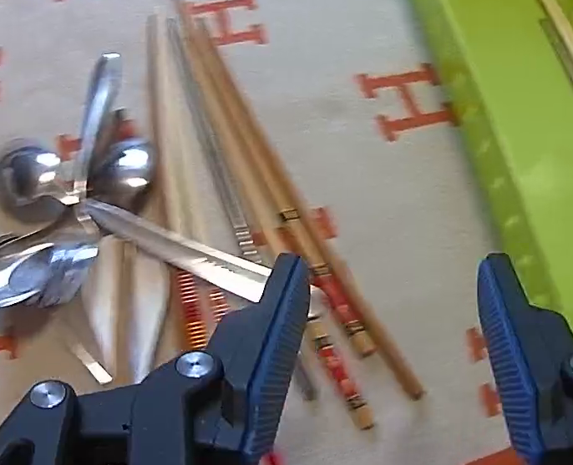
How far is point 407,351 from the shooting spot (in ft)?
0.765

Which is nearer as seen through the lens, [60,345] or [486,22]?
[60,345]

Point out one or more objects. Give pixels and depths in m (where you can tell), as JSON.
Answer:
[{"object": "lime green tray", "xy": [490, 68]}, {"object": "table knife", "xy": [184, 254], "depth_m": 0.247}]

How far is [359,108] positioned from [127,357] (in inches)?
7.02

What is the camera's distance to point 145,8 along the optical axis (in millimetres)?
296

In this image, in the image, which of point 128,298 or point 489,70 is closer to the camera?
point 128,298

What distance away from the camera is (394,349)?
23.1cm

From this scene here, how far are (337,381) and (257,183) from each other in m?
0.104

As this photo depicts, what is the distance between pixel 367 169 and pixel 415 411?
124 millimetres

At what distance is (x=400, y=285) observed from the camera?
0.243 meters

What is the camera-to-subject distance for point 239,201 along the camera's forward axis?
257 mm

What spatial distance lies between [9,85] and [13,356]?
0.160m

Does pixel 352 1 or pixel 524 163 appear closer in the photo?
pixel 524 163

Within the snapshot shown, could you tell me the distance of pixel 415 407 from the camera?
0.225 metres

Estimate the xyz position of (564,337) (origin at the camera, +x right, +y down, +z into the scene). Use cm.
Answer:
(4.9, 2.2, 8.4)

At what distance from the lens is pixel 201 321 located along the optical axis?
0.776 feet

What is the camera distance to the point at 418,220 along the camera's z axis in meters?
0.253

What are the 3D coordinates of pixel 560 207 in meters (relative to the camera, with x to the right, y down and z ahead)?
(0.147, -0.009, 0.250)
